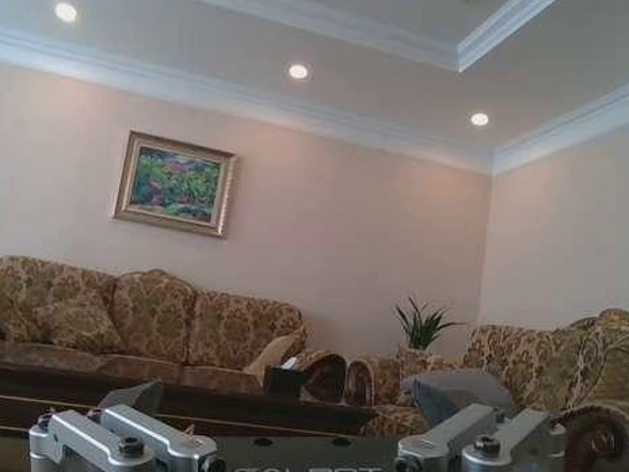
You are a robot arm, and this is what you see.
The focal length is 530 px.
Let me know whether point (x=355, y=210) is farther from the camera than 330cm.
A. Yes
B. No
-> A
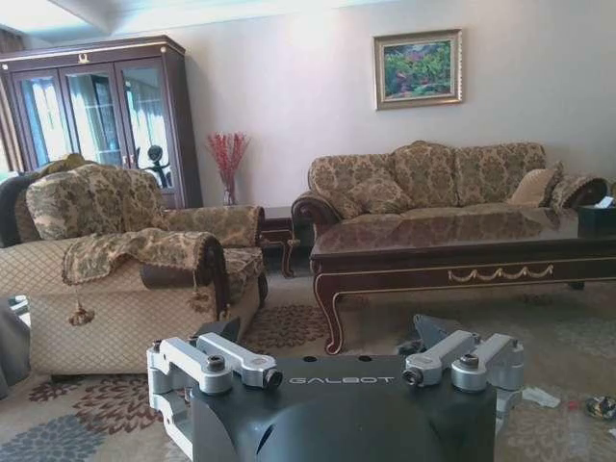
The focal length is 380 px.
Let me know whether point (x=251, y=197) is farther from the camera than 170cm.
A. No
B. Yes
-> B
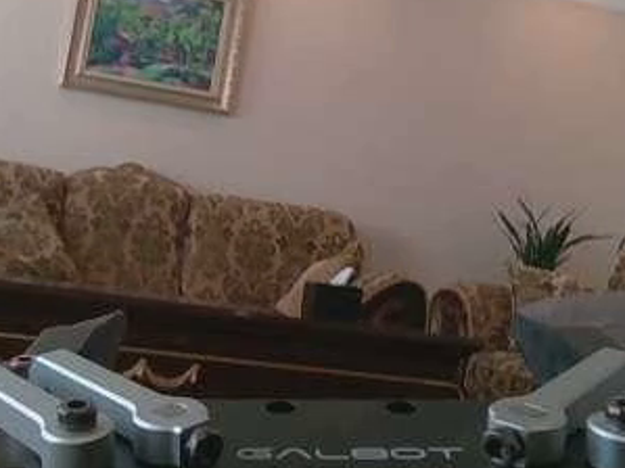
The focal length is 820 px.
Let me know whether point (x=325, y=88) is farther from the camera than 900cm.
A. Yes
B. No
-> B
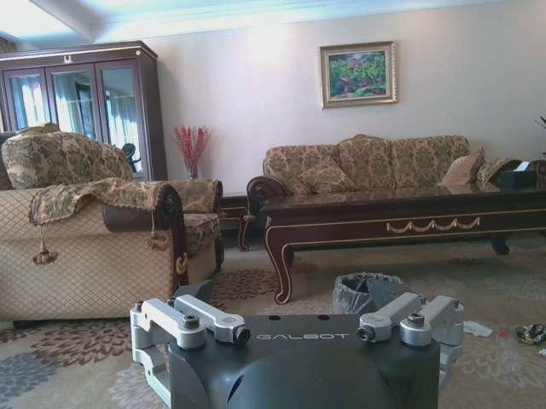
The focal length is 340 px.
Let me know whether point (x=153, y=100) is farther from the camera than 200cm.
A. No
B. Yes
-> B
